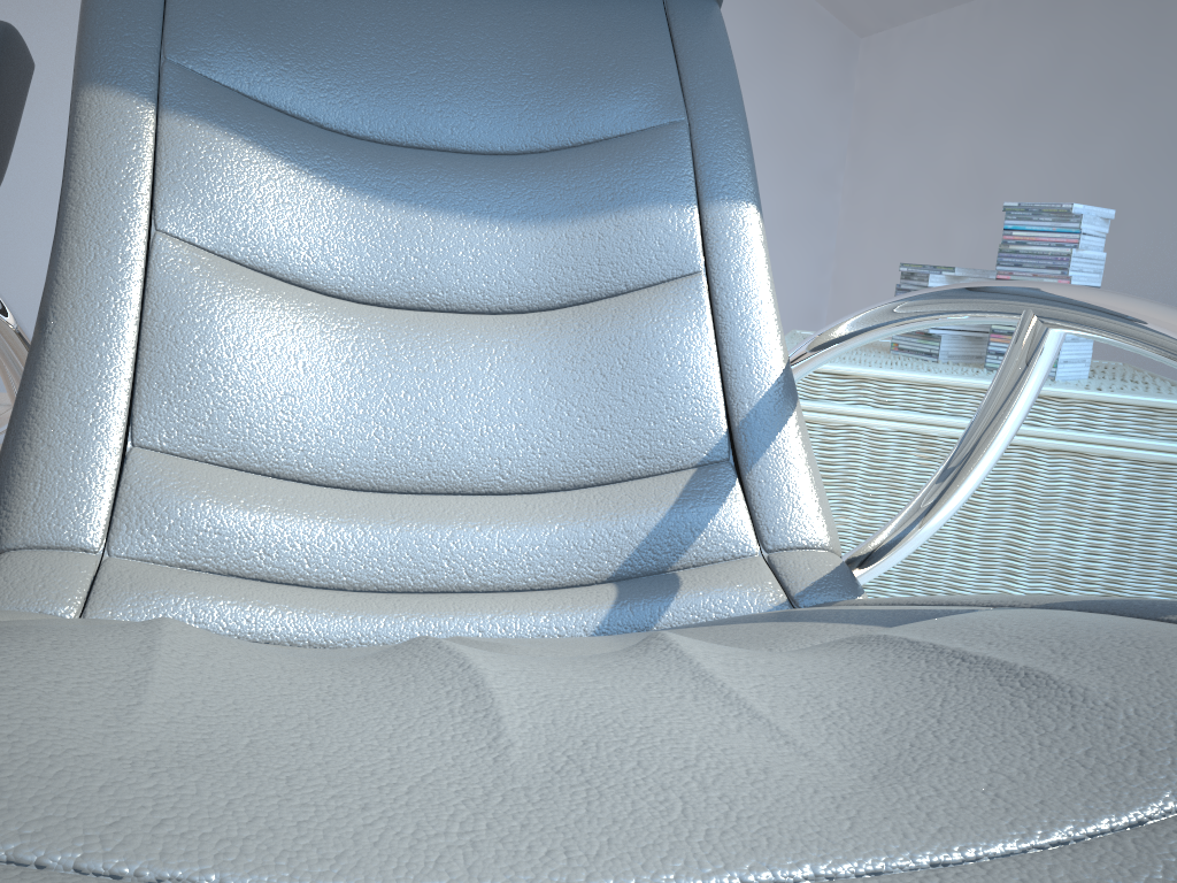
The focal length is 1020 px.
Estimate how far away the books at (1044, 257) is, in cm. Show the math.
Opposite edges: (1084, 204), (1055, 380)
Real span ≈ 31.2 cm
Apparent span = √((1084 - 1055)² + (380 - 204)²) = 178 px
Distance = focal length · real span / apparent span = 1020 · 31.2 / 178 = 178.8 cm
